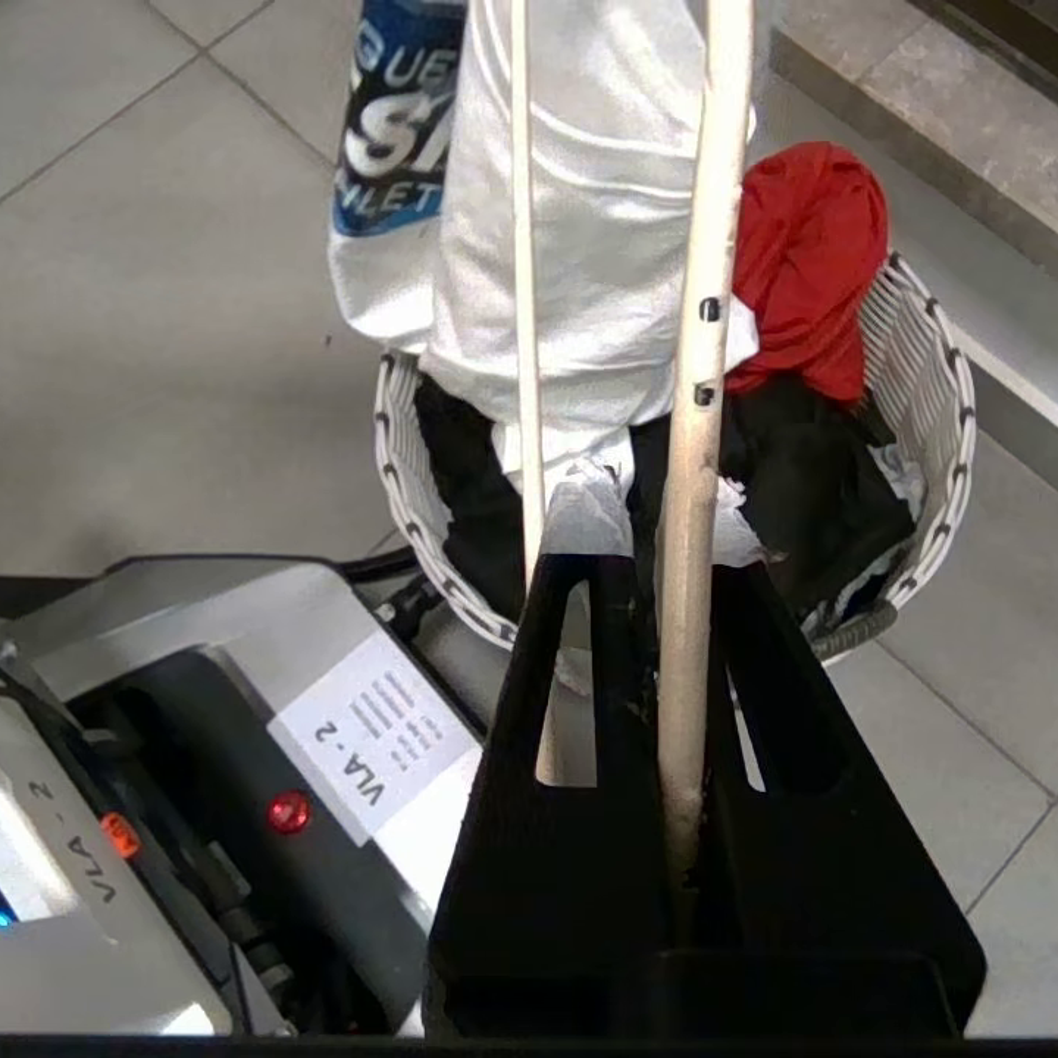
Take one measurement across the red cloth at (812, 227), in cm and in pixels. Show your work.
True size ~ 14.0 cm
Edge pixels: (799, 372), (821, 143)
Apparent size = sqrt((821 - 799)**2 + (372 - 143)**2) = 230 px
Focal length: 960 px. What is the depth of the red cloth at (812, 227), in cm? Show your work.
Distance from the camera = focal length * true size / apparent size = 960 * 14.0 / 230 = 58.4 cm
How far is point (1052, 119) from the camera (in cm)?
71.3
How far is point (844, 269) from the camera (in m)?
0.580
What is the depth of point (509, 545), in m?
0.585
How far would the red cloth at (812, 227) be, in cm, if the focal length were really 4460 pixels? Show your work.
Distance from the camera = focal length * true size / apparent size = 4460 * 14.0 / 230 = 271.5 cm
